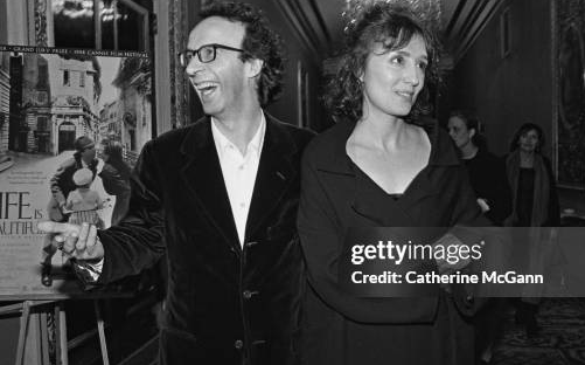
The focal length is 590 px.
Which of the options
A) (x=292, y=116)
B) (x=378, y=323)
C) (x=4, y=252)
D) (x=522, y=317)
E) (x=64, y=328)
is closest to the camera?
(x=378, y=323)

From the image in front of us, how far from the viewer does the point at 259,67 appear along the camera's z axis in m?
1.64

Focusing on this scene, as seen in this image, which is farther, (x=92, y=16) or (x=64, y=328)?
(x=92, y=16)

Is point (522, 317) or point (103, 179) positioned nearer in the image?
point (103, 179)

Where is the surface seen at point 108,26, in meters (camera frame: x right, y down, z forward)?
(-1.19, -1.00, 3.77)

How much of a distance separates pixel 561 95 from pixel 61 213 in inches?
242

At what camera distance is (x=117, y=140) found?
2382 millimetres

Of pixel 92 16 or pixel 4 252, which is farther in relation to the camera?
pixel 92 16

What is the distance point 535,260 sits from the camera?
4.61 m

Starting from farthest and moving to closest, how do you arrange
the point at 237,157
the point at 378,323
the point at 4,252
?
the point at 4,252 > the point at 237,157 > the point at 378,323

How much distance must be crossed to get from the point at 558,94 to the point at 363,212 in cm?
645

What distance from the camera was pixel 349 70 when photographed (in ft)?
4.71

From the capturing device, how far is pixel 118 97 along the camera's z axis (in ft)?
7.89

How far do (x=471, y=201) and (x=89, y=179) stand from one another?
153 cm

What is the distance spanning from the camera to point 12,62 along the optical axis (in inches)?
86.7

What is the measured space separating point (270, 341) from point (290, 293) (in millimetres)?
129

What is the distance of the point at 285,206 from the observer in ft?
4.83

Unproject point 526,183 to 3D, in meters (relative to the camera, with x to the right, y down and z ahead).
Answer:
(1.78, 0.00, 4.56)

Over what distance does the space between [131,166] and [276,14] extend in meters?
7.45

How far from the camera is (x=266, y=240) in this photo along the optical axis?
1.46 meters

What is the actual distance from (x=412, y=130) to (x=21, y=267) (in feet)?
5.16

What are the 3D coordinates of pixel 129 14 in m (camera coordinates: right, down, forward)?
(-1.14, -1.17, 4.09)

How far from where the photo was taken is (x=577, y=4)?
6.09m
